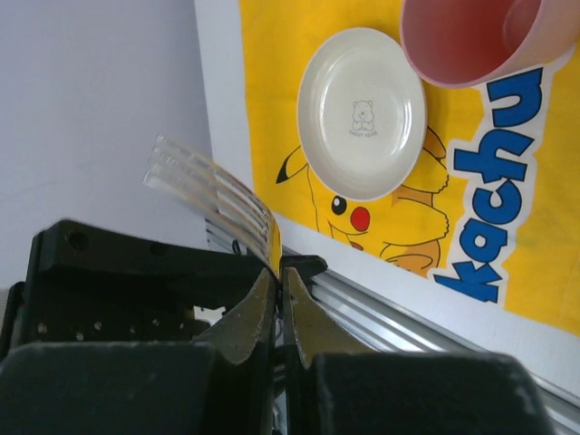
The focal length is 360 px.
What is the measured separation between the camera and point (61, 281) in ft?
0.464

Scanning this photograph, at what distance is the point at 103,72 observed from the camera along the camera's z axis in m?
0.685

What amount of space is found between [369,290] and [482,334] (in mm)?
161

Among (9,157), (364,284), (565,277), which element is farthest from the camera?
(9,157)

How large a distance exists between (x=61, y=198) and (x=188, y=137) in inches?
11.56

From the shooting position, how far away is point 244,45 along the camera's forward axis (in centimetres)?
58.9

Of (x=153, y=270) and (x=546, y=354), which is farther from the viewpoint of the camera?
(x=546, y=354)

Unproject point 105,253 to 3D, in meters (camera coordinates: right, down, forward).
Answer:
(-0.076, 0.014, 0.146)

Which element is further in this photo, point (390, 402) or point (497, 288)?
point (497, 288)

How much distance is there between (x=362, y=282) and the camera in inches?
20.51

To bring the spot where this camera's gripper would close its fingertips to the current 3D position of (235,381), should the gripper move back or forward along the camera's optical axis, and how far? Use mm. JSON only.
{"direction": "back", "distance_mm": 106}

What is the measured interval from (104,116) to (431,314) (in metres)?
0.691

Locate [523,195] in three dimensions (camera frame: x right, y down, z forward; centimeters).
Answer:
(21.2, -2.3, 32.0)

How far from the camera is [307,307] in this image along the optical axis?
0.096m

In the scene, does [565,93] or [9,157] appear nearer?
[565,93]

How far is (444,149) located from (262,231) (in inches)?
11.90

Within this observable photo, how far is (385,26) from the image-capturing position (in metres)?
0.381

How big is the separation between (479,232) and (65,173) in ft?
2.377

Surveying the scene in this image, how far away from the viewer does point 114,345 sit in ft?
0.109

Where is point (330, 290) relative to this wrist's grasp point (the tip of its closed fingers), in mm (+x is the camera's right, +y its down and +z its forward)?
(70, 95, 435)

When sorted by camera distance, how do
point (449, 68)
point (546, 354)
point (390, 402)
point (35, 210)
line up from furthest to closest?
point (35, 210), point (546, 354), point (449, 68), point (390, 402)

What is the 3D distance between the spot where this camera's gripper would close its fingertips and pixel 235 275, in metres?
0.028

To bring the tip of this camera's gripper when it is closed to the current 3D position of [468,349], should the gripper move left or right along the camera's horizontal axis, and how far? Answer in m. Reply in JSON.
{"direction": "right", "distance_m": 0.021}

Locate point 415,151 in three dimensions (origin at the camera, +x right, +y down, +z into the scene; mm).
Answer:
(132, -73, 373)

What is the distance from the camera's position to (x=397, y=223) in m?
0.440

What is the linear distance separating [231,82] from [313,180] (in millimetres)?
263

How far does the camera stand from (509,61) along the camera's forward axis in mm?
195
